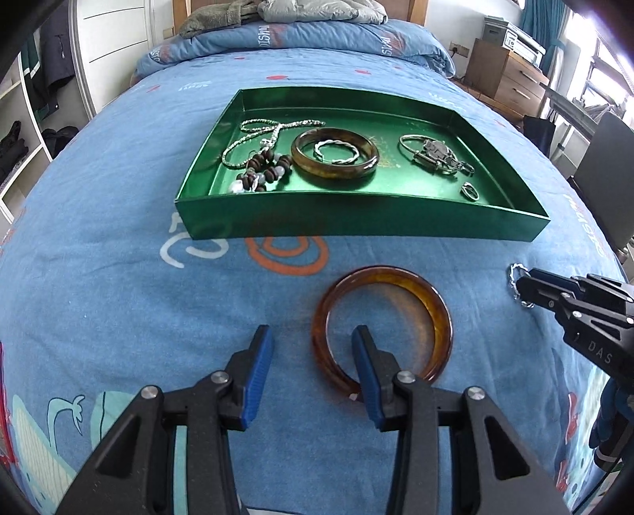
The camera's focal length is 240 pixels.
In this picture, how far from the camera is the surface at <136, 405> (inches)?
2.1 inches
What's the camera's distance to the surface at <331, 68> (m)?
0.455 meters
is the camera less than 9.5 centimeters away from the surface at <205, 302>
nope
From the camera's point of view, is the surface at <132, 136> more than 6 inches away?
yep
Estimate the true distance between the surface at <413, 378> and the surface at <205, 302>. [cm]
10.9 centimeters
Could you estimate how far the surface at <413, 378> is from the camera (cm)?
7.4 centimeters
